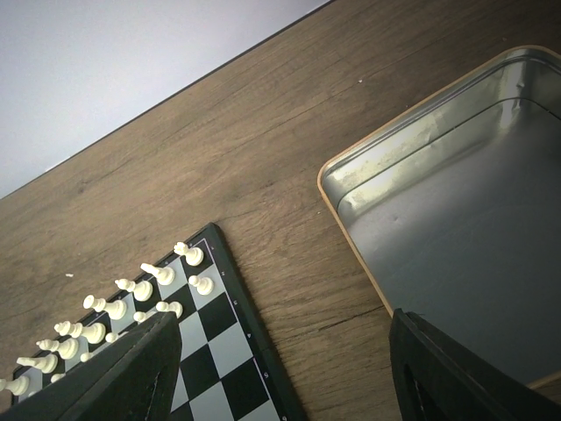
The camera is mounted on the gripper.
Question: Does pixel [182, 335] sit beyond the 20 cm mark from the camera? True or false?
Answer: True

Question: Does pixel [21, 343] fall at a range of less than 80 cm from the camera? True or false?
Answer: True

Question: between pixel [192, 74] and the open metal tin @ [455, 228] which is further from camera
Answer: Pixel [192, 74]

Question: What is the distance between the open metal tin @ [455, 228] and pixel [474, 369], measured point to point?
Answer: 21.9 cm

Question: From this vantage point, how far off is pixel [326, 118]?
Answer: 36.8 cm

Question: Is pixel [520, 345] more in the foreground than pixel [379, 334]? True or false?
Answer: True

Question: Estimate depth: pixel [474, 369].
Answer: 6.2 cm

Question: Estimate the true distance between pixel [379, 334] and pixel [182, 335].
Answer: 16.6 cm

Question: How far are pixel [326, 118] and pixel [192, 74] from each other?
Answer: 28.3 cm

